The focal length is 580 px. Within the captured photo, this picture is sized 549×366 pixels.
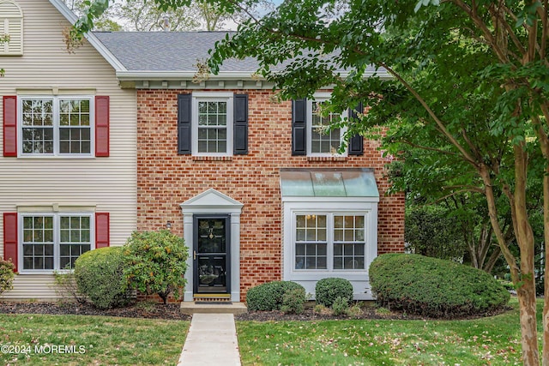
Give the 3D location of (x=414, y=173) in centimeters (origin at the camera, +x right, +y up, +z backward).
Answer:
(195, 13, -802)

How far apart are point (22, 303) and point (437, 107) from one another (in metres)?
10.7

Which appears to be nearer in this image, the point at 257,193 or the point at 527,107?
the point at 527,107

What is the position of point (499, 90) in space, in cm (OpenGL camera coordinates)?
(244, 101, -626)

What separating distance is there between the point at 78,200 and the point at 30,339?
17.8ft

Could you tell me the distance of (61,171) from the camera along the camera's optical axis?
44.5 feet

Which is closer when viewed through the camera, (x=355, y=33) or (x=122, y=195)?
(x=355, y=33)

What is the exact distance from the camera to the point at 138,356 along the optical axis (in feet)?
27.0

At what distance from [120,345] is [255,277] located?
17.2ft

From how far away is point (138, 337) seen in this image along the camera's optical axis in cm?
937

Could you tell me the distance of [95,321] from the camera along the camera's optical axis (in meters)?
10.7

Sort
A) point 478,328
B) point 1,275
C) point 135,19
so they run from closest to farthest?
1. point 478,328
2. point 1,275
3. point 135,19

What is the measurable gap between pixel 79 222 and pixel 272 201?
15.1ft

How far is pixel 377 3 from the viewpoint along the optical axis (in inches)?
224

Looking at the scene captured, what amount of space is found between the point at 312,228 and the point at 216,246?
234 centimetres

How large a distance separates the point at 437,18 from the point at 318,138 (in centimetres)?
778

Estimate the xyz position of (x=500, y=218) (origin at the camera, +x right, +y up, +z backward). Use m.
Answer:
(6.61, -1.03, -16.86)

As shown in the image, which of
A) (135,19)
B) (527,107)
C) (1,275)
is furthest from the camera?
(135,19)

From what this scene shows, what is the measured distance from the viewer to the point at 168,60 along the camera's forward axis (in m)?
14.4

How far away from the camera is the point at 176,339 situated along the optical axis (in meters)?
9.52

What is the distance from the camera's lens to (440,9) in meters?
5.64

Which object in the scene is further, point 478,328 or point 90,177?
point 90,177

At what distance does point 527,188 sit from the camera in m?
9.02
